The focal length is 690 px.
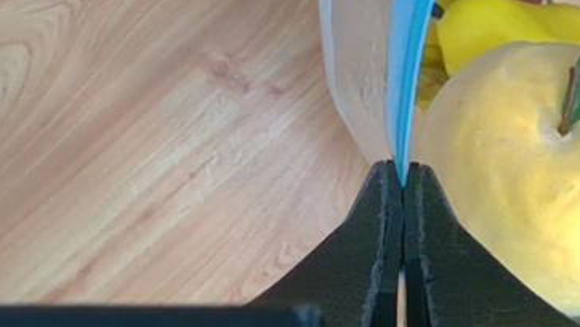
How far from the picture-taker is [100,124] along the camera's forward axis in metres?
0.458

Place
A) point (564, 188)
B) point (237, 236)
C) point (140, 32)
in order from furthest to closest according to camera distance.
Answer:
point (237, 236) > point (140, 32) > point (564, 188)

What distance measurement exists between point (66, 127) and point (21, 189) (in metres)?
0.049

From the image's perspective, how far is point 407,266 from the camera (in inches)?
3.73

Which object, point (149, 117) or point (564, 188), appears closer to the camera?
point (564, 188)

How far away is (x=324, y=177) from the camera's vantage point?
18.21 inches

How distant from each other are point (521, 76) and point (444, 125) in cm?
2.3

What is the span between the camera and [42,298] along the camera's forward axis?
0.486 meters

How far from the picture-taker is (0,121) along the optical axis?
45.8 cm

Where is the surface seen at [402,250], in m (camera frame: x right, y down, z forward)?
(0.017, 0.013, 0.101)

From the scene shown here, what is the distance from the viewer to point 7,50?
0.448 metres

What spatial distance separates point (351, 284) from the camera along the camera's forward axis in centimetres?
8.6

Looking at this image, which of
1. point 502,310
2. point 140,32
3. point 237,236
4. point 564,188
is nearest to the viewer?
point 502,310

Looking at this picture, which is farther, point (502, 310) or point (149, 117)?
point (149, 117)

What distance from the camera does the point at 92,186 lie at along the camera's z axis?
467 mm

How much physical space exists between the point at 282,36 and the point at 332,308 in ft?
1.233

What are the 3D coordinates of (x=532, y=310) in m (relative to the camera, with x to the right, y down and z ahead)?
(0.028, 0.017, 0.079)

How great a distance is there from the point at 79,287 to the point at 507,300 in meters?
0.438

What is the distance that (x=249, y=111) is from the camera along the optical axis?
17.85 inches

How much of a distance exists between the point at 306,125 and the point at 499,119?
0.292 m

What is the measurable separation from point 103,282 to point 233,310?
1.530ft

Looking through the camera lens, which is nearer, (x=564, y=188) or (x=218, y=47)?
(x=564, y=188)

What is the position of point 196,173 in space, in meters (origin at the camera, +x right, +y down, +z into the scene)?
(-0.058, 0.006, 0.464)
